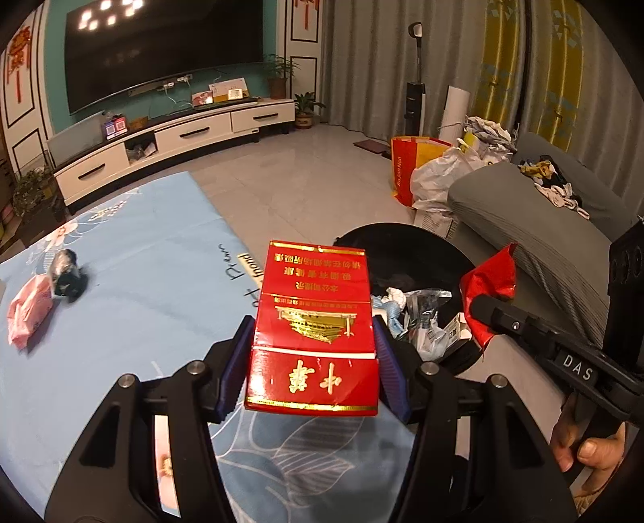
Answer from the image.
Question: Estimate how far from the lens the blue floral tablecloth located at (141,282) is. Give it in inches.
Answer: 10.1 inches

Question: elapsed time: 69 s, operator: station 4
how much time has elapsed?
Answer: 69 seconds have elapsed.

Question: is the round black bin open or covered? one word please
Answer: open

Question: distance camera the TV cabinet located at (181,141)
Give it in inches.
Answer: 58.6 inches

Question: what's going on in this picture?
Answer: a gripper holds a red box with gold chinese text above a blue floral cloth in a living room, while a second gripper holds something red and shiny near a black bin.

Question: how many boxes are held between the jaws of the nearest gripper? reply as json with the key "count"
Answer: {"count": 1}

